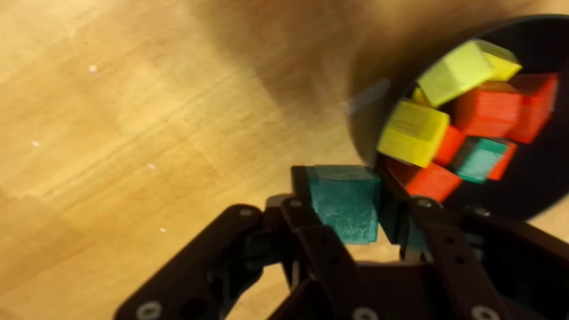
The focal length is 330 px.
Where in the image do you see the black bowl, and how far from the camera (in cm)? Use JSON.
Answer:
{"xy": [543, 46], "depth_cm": 21.1}

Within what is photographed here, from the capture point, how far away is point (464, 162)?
246mm

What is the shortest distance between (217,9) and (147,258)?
250 millimetres

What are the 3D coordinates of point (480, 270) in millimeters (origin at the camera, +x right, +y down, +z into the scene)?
(49, 28, 83)

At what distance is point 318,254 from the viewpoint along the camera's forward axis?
89mm

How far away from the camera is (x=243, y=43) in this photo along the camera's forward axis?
0.783 ft

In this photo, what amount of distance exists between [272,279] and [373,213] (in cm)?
25.1

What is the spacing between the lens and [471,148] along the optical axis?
0.794ft

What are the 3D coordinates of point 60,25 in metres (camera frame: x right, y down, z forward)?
(-0.150, -0.090, 0.223)

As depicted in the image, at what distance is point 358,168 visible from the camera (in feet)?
0.548

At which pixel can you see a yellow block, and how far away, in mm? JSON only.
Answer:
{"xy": [413, 134], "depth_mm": 223}

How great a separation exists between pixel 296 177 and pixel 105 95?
18.0 centimetres

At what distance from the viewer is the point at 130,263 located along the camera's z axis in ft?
1.119

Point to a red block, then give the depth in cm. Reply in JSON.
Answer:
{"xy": [489, 110], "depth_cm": 22.0}

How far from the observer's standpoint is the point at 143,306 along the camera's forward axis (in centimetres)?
7.8

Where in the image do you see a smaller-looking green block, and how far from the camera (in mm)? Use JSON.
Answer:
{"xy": [483, 160], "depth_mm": 244}

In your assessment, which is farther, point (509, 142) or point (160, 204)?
point (160, 204)

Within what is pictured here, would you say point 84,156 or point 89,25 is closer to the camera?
point 89,25

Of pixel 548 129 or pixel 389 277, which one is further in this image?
pixel 548 129

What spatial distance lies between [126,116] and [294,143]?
0.445ft

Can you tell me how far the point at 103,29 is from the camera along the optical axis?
0.226 metres
